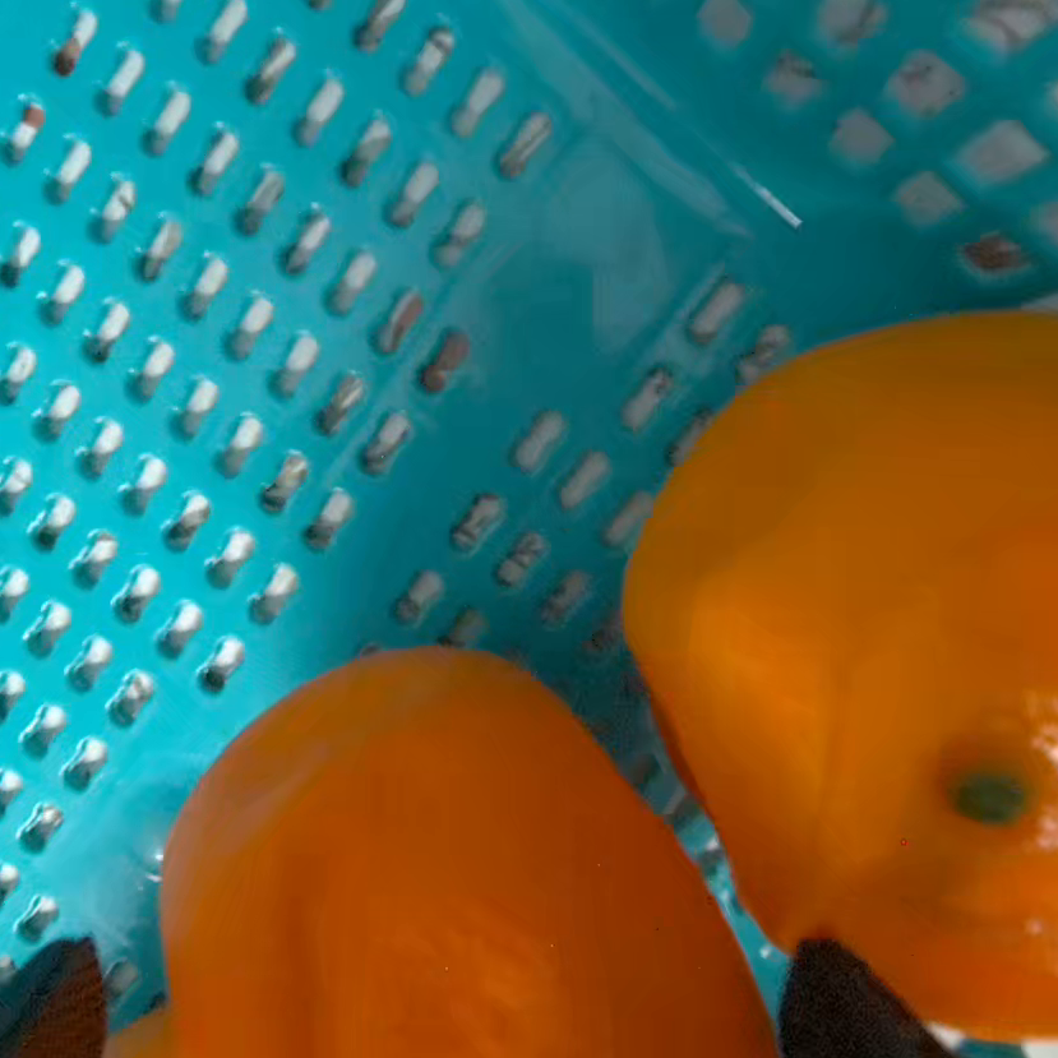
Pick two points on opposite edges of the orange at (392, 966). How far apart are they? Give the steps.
True size ≈ 6.4 cm
Endpoints: (169, 966), (745, 966)
Size in pixels = 745 - 169 = 576 px
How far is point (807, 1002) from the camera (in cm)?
9.0
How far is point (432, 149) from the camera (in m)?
0.12
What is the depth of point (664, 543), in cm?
10.1
